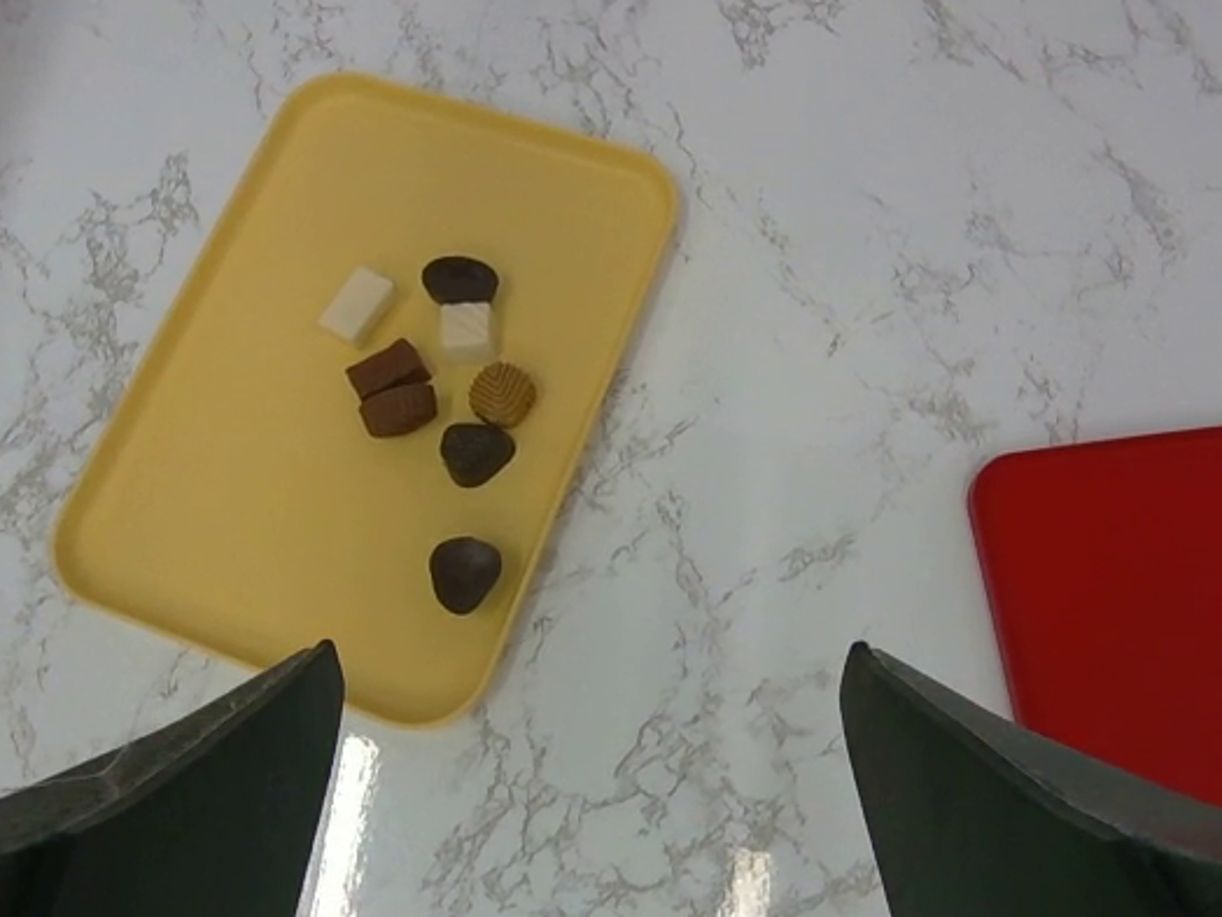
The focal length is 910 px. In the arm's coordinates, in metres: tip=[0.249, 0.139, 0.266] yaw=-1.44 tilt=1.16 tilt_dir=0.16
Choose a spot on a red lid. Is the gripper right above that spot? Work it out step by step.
Red lid: at (1174, 591)
Spot straight below the gripper: (633, 768)
Error right in the picture ~ 0.237 m
Error up in the picture ~ 0.070 m
Picture right, in the arm's axes = (cos(yaw), sin(yaw)) = (cos(-1.44), sin(-1.44)) = (0.130, -0.991)
Picture up, in the arm's axes = (-sin(yaw), cos(yaw)) = (0.991, 0.130)
Move = error right * picture right + error up * picture up = 0.237 * (0.130, -0.991) + 0.070 * (0.991, 0.130) = (0.100, -0.226) m
Target = tip + move = (0.249, 0.139) + (0.100, -0.226) = (0.349, -0.087) m
Distance to move = sqrt(0.100**2 + (-0.226)**2) = 0.247 m
Lined up (within 0.02 m)? 0.247 >= 0.02, so no
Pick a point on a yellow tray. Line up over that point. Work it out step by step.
Yellow tray: at (183, 521)
Spot straight below the gripper: (633, 768)
Error right in the picture ~ -0.211 m
Error up in the picture ~ 0.115 m
Picture right, in the arm's axes = (cos(yaw), sin(yaw)) = (cos(-1.44), sin(-1.44)) = (0.130, -0.991)
Picture up, in the arm's axes = (-sin(yaw), cos(yaw)) = (0.991, 0.130)
Move = error right * picture right + error up * picture up = -0.211 * (0.130, -0.991) + 0.115 * (0.991, 0.130) = (0.087, 0.224) m
Target = tip + move = (0.249, 0.139) + (0.087, 0.224) = (0.336, 0.363) m
Distance to move = sqrt(0.087**2 + 0.224**2) = 0.240 m
Lined up before moving (within 0.02 m)? 0.240 >= 0.02, so no
